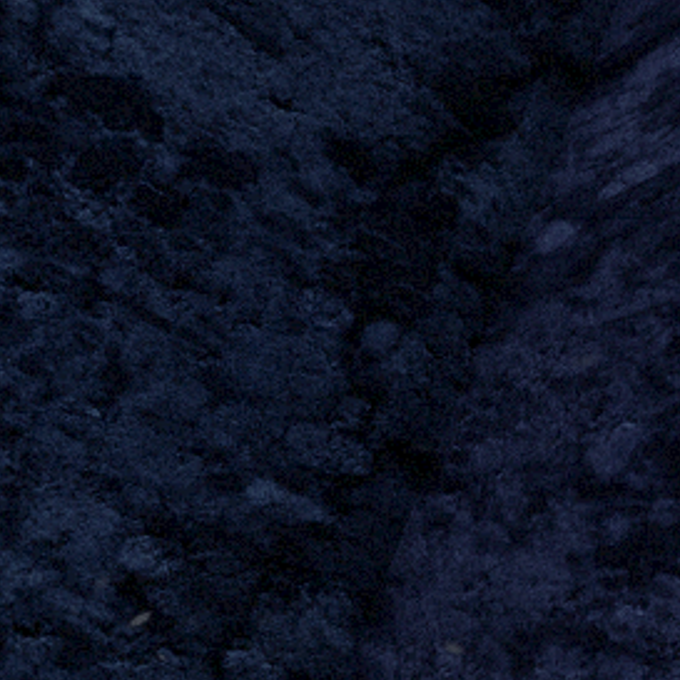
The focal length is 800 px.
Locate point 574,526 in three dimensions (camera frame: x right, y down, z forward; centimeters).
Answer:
(54, 44, 191)

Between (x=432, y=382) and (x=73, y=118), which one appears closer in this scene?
(x=73, y=118)

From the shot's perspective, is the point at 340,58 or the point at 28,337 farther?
the point at 340,58

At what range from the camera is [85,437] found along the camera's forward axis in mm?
2234

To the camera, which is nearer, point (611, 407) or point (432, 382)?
point (611, 407)

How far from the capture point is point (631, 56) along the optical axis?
291 centimetres

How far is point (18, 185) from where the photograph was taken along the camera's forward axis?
7.40ft

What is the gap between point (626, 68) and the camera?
2890mm

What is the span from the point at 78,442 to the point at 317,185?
3.68ft

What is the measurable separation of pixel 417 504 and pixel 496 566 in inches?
21.3

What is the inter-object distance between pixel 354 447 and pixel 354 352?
306mm

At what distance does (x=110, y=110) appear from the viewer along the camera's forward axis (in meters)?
2.40

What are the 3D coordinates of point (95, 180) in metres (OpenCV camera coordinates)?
(-0.73, -0.47, 2.35)

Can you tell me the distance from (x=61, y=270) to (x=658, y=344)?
1.60m

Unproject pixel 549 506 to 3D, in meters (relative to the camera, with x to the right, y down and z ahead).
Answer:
(0.51, 0.42, 2.03)

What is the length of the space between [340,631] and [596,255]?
1366mm

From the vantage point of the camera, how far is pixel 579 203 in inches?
106

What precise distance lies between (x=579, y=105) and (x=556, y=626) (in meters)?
1.98

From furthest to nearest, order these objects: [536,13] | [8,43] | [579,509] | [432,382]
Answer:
[536,13], [432,382], [8,43], [579,509]

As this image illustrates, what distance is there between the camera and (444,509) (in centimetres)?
243

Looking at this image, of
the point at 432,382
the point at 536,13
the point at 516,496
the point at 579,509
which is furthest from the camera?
the point at 536,13

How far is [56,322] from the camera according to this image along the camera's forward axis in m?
2.25

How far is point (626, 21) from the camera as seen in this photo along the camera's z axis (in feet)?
10.1
